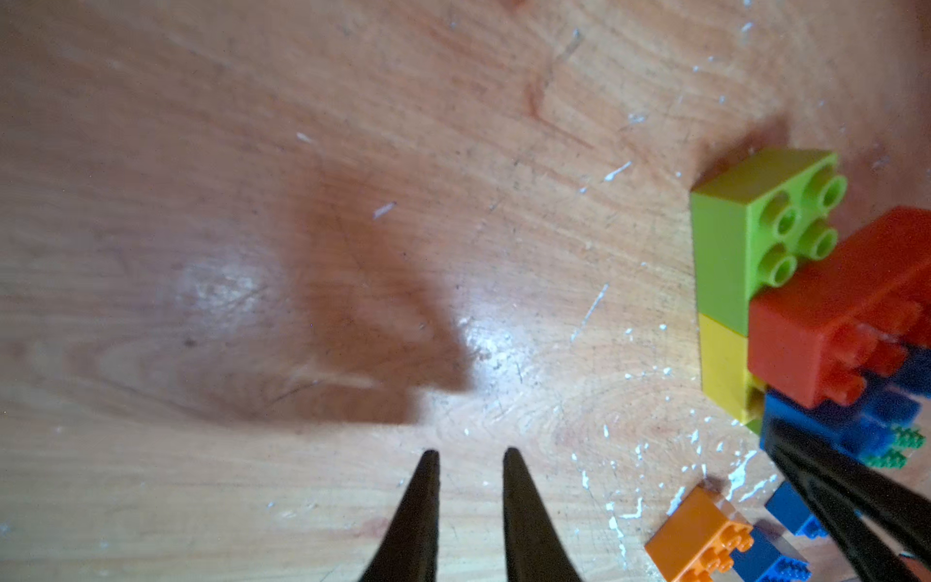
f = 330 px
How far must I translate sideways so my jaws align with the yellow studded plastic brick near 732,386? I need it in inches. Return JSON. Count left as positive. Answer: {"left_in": -4.3}
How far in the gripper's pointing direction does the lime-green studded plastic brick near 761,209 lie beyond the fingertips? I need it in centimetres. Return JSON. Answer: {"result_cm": 3.0}
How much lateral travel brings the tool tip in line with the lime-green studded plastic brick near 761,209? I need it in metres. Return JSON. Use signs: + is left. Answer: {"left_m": -0.084}
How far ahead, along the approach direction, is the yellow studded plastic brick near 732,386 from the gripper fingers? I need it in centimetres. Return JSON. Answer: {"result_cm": 4.0}
